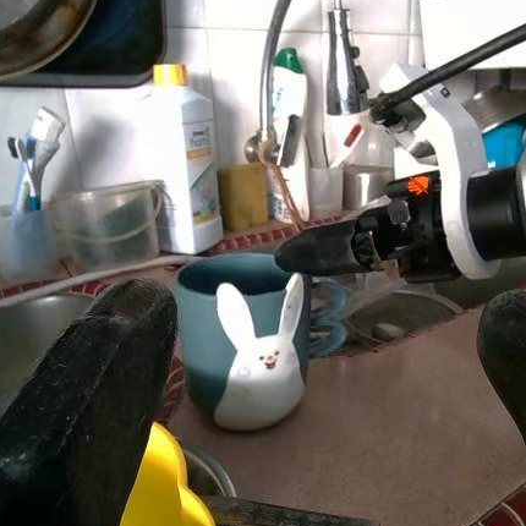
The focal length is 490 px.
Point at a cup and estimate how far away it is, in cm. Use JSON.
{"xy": [248, 318], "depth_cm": 27.3}
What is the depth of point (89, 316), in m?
0.079
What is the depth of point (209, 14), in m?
0.664
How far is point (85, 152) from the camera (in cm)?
61.7
